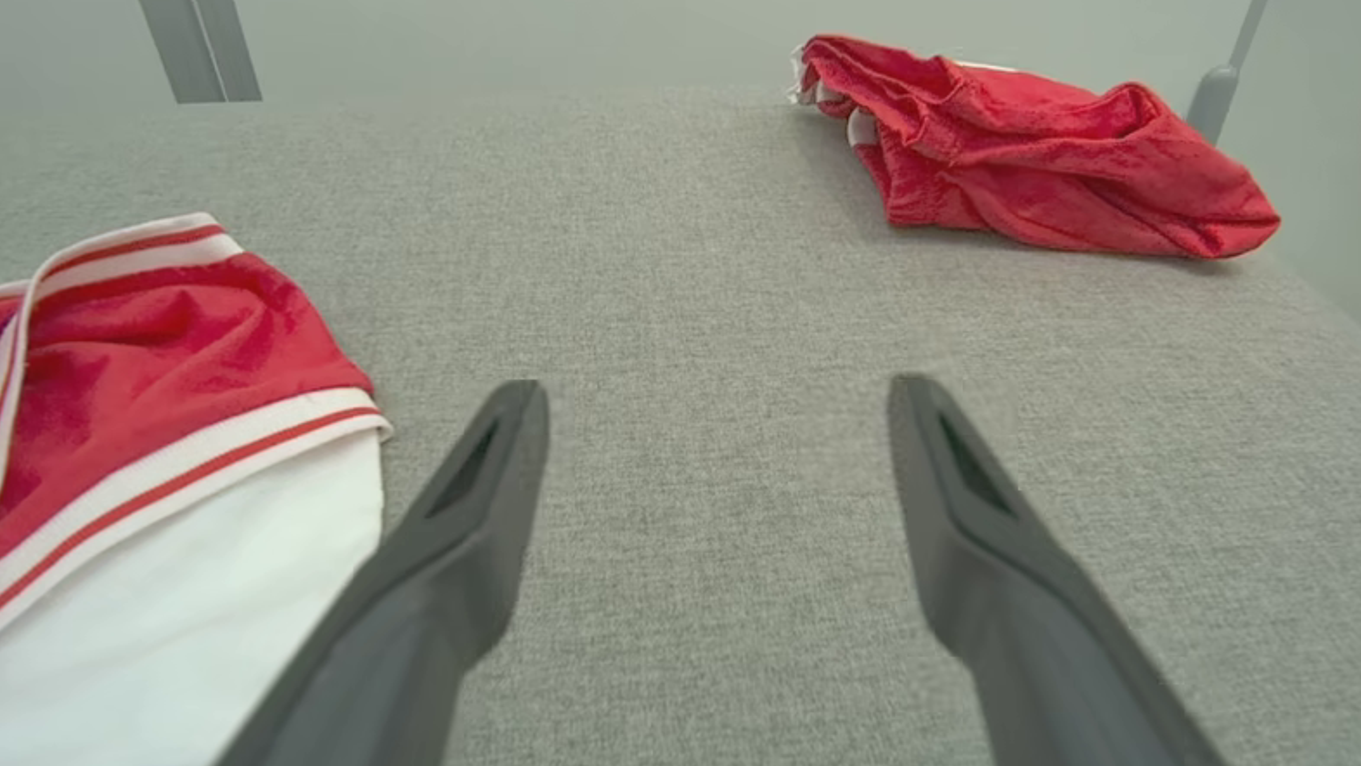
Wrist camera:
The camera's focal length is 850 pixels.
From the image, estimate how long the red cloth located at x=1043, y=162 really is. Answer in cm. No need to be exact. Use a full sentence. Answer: Measured along its longest side, the red cloth located at x=1043, y=162 is about 16 cm.
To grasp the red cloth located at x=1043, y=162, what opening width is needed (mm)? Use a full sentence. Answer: The real-world width of the red cloth located at x=1043, y=162 is close to 59 mm.
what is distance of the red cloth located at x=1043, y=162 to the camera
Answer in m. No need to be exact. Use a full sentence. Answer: The camera is separated from the red cloth located at x=1043, y=162 by 0.30 m.
